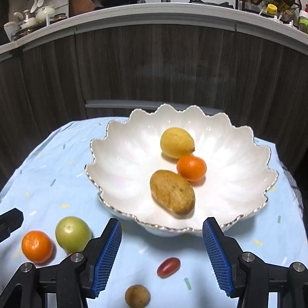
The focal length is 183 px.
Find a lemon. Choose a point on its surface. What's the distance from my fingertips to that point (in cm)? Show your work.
Where the fingertips would meet: at (163, 224), depth ≈ 12.9 cm
Lemon: at (177, 143), depth ≈ 29.8 cm
Forward = object depth - fingertip depth = 29.8 - 12.9 = 16.9 cm
Right of the fingertips ≈ 2.4 cm
Down from the fingertips ≈ -8.6 cm
Straight-line distance = √(forward² + right² + down²) = √(16.9² + 2.4² + (-8.6)²) = 19.1 cm
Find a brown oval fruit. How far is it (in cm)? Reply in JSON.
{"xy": [172, 196], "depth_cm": 23.6}
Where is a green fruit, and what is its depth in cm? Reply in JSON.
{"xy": [72, 234], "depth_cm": 18.9}
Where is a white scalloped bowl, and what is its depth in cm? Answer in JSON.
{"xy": [123, 162], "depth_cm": 31.3}
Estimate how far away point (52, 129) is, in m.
0.858
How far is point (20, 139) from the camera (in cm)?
75.1
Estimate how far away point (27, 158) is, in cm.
32.9
